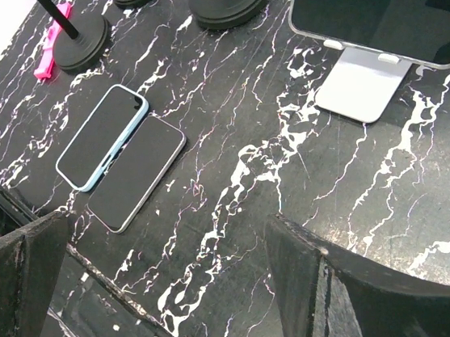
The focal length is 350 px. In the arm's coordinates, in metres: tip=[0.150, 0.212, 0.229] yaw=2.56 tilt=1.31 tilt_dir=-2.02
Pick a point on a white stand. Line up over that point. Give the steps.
White stand: pixel (366, 76)
Where the gripper would land: (274, 279)
Gap right in the image: about 0.118 m
Gap up in the image: about 0.190 m
Image right, in the arm's axes = (cos(yaw), sin(yaw)) = (cos(2.56), sin(2.56)) = (-0.836, 0.549)
Image up, in the arm's axes = (-sin(yaw), cos(yaw)) = (-0.549, -0.836)
Move = gap right * image right + gap up * image up = 0.118 * (-0.836, 0.549) + 0.190 * (-0.549, -0.836) = (-0.203, -0.094) m
Goal = tip + move = (0.150, 0.212) + (-0.203, -0.094) = (-0.053, 0.118) m
Length of the move = sqrt((-0.203)^2 + (-0.094)^2) = 0.224 m
Already lined up (within 0.02 m)? 0.224 >= 0.02, so no
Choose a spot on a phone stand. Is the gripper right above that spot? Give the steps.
Phone stand: pixel (225, 2)
Where the gripper would land: (274, 279)
Gap right in the image: about -0.019 m
Gap up in the image: about 0.356 m
Image right, in the arm's axes = (cos(yaw), sin(yaw)) = (cos(2.56), sin(2.56)) = (-0.836, 0.549)
Image up, in the arm's axes = (-sin(yaw), cos(yaw)) = (-0.549, -0.836)
Move = gap right * image right + gap up * image up = -0.019 * (-0.836, 0.549) + 0.356 * (-0.549, -0.836) = (-0.180, -0.308) m
Goal = tip + move = (0.150, 0.212) + (-0.180, -0.308) = (-0.030, -0.096) m
Length of the move = sqrt((-0.180)^2 + (-0.308)^2) = 0.357 m
Lined up (within 0.02 m)? 0.357 >= 0.02, so no
